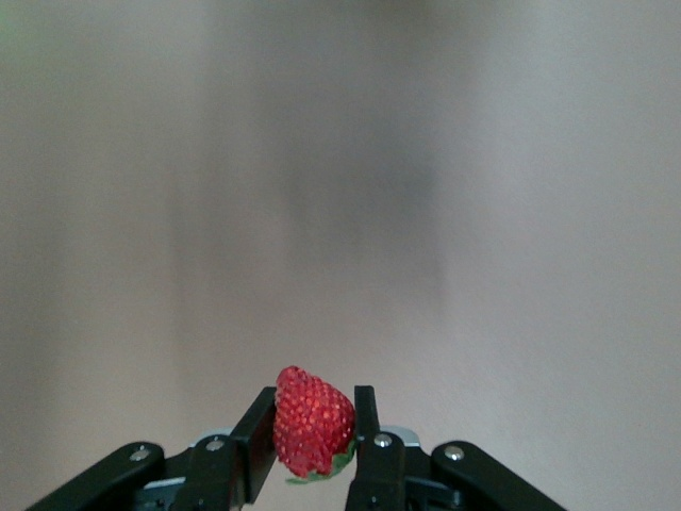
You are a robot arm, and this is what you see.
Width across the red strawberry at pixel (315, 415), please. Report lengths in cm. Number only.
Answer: 2.6
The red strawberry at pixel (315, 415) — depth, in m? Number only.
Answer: 0.128
